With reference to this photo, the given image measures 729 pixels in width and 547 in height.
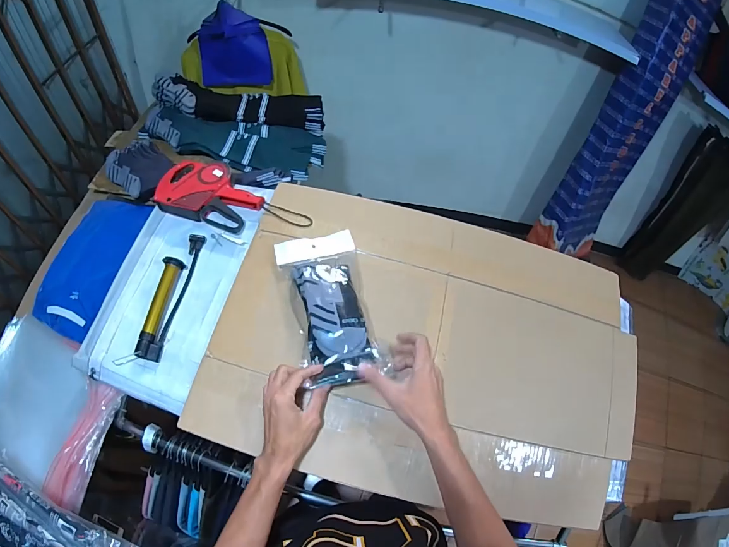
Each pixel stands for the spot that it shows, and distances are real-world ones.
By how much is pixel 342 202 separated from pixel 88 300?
592 millimetres

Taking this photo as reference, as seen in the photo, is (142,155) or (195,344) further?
(142,155)

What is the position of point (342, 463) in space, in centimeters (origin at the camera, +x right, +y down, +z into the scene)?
(-2.7, 27.4, 51.6)

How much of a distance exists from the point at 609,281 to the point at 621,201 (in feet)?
4.751

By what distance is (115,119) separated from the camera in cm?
159.6

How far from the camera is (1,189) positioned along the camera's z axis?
0.999m

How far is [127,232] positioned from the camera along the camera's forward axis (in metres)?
0.788

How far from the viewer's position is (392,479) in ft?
1.668

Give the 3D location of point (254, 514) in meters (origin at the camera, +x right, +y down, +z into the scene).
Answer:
(-0.135, 0.309, 0.414)

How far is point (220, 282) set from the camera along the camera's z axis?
2.147ft

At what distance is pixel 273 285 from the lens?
0.646 m

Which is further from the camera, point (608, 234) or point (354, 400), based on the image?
point (608, 234)

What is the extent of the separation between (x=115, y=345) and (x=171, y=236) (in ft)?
0.799

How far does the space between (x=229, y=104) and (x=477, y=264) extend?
772mm

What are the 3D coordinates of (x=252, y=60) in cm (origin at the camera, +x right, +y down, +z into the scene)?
(-35.7, -75.8, 117.2)

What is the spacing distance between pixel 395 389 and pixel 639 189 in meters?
1.877

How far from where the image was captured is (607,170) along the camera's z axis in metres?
1.341

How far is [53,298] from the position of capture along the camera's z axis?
0.696 m

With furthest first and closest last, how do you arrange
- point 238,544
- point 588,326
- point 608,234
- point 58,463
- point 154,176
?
point 608,234 > point 154,176 > point 588,326 > point 58,463 > point 238,544

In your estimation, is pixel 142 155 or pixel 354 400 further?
pixel 142 155

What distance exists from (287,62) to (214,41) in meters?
0.269

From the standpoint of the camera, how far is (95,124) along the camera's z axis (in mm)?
1464

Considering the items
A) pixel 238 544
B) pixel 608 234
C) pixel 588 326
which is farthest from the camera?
pixel 608 234
